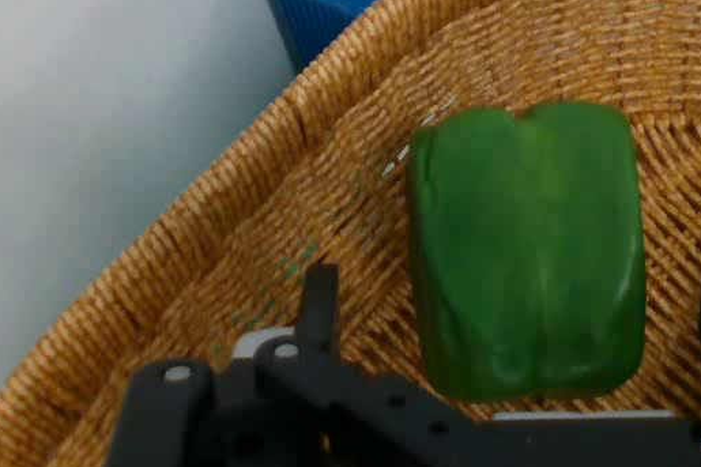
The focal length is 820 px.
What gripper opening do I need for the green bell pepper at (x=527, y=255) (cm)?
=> Looks like 6.1cm.
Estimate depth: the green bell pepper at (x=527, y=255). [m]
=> 0.207m, roughly.
